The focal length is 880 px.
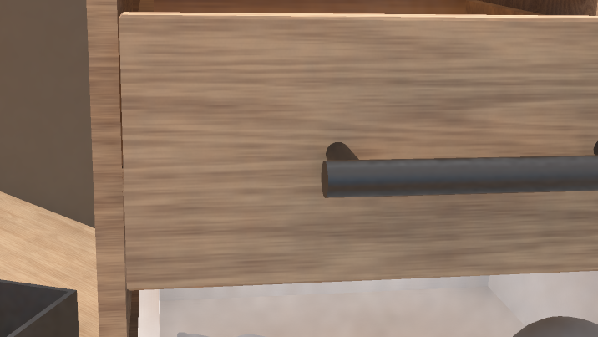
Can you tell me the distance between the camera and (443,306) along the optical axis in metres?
0.538

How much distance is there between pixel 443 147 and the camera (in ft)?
0.956

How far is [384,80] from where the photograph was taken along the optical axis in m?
0.282

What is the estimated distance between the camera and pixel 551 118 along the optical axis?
29.5 centimetres

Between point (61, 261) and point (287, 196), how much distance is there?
1001mm

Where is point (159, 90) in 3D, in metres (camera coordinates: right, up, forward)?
(-0.043, 0.024, 0.272)

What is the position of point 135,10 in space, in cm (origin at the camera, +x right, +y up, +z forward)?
(-13.4, 12.9, 71.8)

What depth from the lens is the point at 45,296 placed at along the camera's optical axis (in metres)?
0.945

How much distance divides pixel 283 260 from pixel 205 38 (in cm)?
7.8

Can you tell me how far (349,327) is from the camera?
50.7 cm

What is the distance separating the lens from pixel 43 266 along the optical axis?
1206mm

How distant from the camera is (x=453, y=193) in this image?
0.260 m

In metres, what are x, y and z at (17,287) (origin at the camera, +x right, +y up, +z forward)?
(-0.306, -0.129, 0.952)

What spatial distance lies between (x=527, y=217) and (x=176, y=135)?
124 mm

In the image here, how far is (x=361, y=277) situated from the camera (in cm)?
29.9
